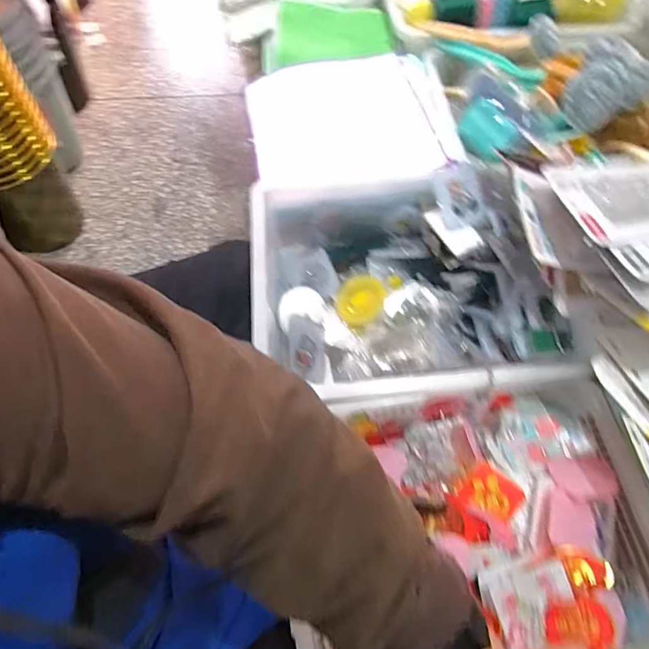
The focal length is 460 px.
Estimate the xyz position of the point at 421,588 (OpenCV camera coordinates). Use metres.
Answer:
(0.057, 0.156, 0.269)

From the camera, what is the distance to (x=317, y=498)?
0.232 m

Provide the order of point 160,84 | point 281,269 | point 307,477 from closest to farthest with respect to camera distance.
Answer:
point 307,477
point 281,269
point 160,84

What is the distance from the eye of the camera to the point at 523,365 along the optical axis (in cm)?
53.0

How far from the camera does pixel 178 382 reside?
197 mm

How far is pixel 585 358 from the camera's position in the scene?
51.2 centimetres

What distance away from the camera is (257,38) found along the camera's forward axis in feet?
2.946

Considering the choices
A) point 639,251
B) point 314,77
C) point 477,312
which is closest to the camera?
point 639,251

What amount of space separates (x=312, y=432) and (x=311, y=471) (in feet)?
0.065

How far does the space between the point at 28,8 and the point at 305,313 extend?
1099 mm

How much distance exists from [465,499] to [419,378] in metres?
0.148

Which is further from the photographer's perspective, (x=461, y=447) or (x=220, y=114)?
(x=220, y=114)

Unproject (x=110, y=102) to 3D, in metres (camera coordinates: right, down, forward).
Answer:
(-0.714, -0.739, 1.526)

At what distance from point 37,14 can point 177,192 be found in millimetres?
509

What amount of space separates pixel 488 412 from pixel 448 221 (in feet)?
0.850

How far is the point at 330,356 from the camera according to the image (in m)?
0.583

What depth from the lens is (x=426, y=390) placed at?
51.6cm

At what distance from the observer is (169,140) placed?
144.4cm

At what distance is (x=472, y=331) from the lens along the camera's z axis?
60.6 cm

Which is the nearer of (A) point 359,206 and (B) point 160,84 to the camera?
(A) point 359,206

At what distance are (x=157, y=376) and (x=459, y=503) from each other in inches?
17.23

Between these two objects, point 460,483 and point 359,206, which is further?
point 359,206

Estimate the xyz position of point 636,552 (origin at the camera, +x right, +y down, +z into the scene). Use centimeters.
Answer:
(32.9, 24.1, 48.4)
